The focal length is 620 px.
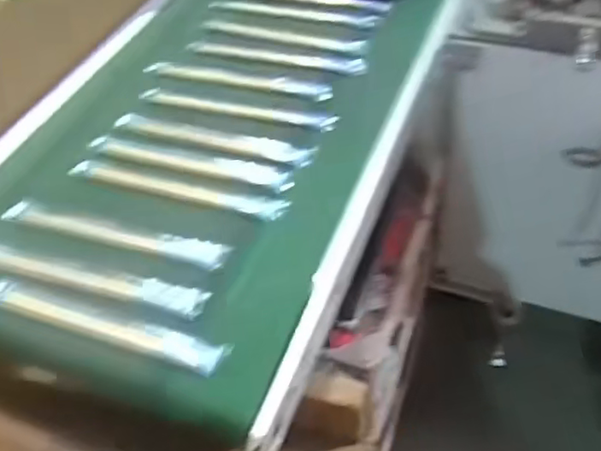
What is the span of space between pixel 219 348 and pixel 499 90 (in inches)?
20.21

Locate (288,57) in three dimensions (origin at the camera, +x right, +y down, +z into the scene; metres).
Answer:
(-0.015, -0.203, 0.738)

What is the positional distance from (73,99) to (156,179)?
0.18 metres

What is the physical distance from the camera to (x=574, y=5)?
2.385 feet

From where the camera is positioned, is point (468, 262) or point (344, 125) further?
point (468, 262)

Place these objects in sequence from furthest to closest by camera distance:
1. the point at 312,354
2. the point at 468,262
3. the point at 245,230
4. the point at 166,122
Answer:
the point at 468,262
the point at 166,122
the point at 245,230
the point at 312,354

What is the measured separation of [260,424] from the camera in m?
0.45

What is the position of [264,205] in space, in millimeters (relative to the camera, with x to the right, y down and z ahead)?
(-34, -19, 585)

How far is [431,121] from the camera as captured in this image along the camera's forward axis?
839 mm

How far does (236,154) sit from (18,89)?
1.096 ft

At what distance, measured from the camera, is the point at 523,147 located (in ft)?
2.71

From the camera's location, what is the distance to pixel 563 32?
27.81 inches

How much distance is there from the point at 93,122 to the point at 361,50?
0.32 m

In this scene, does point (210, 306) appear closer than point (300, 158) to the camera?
Yes

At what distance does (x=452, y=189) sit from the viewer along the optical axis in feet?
2.99

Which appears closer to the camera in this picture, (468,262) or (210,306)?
(210,306)

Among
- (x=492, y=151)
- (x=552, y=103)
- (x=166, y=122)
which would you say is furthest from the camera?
(x=492, y=151)

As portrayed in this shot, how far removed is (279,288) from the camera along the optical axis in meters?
0.52

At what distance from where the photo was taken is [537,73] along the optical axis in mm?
747

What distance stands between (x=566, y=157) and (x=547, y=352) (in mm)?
517

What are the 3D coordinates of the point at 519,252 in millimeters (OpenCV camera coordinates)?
(332, 41, 940)

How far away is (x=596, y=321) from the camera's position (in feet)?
3.60

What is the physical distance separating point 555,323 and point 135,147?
0.87 metres
